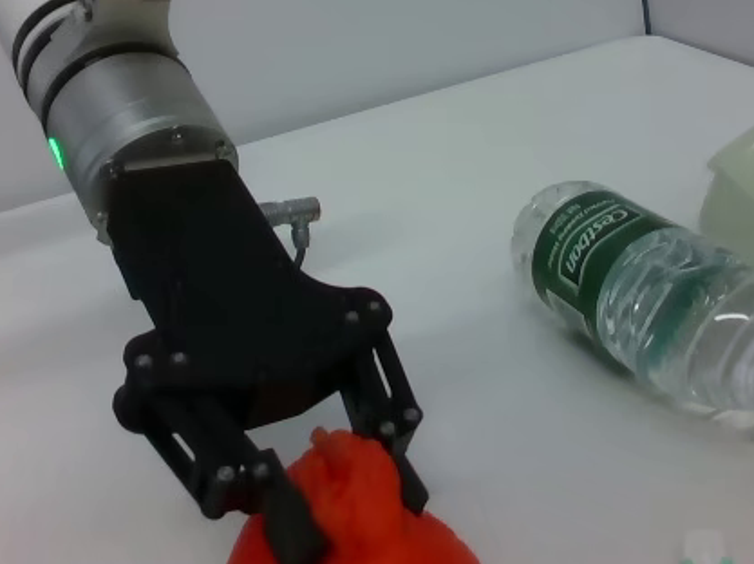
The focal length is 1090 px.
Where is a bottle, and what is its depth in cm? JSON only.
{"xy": [664, 302], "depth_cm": 39.0}
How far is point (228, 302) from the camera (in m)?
0.331
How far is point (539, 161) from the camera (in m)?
0.683
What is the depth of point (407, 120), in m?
0.809
